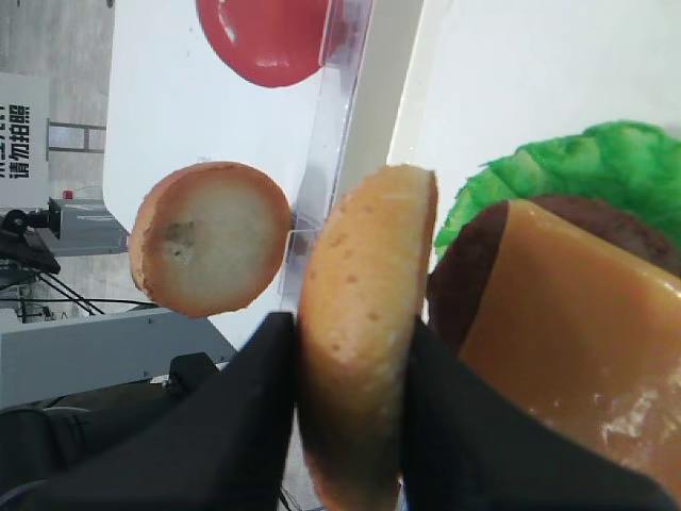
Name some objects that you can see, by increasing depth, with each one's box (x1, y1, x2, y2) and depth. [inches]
- orange cheese slice: [460, 200, 681, 499]; 5.8 in
- green lettuce leaf: [434, 121, 681, 258]; 6.4 in
- brown burger patty: [427, 195, 681, 350]; 7.3 in
- clear plastic tray: [279, 0, 372, 310]; 10.2 in
- red tomato slice: [197, 0, 330, 87]; 10.5 in

